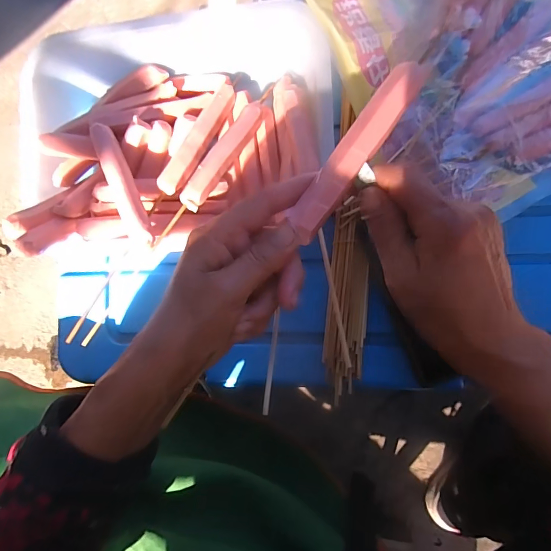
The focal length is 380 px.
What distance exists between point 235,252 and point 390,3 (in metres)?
0.286

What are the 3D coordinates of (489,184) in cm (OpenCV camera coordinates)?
(16.4, -7.0, 29.5)

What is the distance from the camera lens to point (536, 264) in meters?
0.364

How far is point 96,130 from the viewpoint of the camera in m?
0.334

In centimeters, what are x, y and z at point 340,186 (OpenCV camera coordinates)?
(3.7, -5.2, 22.1)

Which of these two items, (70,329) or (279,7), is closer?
(279,7)

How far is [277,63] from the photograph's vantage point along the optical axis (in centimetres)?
37.3

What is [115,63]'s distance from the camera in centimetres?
37.0

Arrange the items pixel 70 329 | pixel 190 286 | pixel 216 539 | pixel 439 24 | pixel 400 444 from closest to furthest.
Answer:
pixel 190 286, pixel 216 539, pixel 439 24, pixel 70 329, pixel 400 444

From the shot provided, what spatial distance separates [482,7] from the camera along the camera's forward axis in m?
0.349

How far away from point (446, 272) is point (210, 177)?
215 millimetres

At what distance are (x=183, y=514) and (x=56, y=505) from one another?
134mm

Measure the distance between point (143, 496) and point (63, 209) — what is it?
0.262 meters

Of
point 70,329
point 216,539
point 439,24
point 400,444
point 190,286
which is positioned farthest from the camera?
point 400,444

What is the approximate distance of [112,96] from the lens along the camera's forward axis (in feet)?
1.213

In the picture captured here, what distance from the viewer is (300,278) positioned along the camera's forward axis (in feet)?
0.741

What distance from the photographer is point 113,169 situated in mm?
323

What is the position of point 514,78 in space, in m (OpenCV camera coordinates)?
(0.208, -0.172, 0.338)

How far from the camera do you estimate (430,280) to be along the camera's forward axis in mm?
208

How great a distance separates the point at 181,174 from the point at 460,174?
0.228 m

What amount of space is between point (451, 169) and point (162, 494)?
0.359 meters

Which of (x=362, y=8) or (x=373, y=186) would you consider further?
(x=362, y=8)

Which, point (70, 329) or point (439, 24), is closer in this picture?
point (439, 24)
